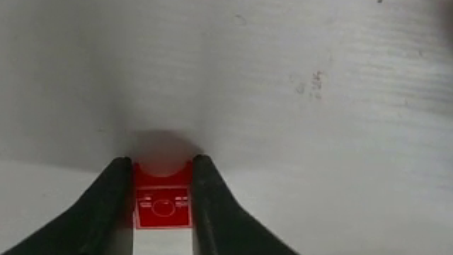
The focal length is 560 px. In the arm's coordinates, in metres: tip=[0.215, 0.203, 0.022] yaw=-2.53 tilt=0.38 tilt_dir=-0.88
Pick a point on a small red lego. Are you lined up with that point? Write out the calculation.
Small red lego: at (160, 194)
Spot straight below the gripper: (165, 163)
Gap right in the image ≈ -0.001 m
Gap up in the image ≈ -0.007 m
Image right, in the arm's axes = (cos(yaw), sin(yaw)) = (cos(-2.53), sin(-2.53)) = (-0.819, -0.574)
Image up, in the arm's axes = (-sin(yaw), cos(yaw)) = (0.574, -0.819)
Move = gap right × image right + gap up × image up = -0.001 × (-0.819, -0.574) + (-0.007) × (0.574, -0.819) = (-0.003, 0.006) m
New position = tip + move = (0.215, 0.203) + (-0.003, 0.006) = (0.212, 0.209) m
Length of the move = √((-0.003)² + 0.006²) = 0.007 m
Lined up (within 0.02 m)? 0.007 < 0.02, so yes
